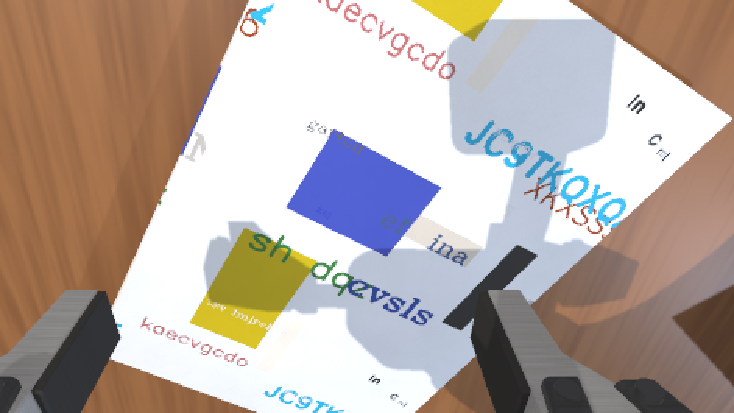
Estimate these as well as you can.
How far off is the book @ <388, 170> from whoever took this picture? 6.8 inches from the camera.
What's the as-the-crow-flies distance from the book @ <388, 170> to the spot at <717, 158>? Approximately 5.2 inches.
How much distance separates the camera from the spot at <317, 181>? It's 6.8 inches away.
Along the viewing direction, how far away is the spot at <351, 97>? Depth: 6.1 inches.
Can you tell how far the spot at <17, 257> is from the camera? Around 7.8 inches.
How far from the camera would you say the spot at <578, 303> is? Maybe 8.9 inches.
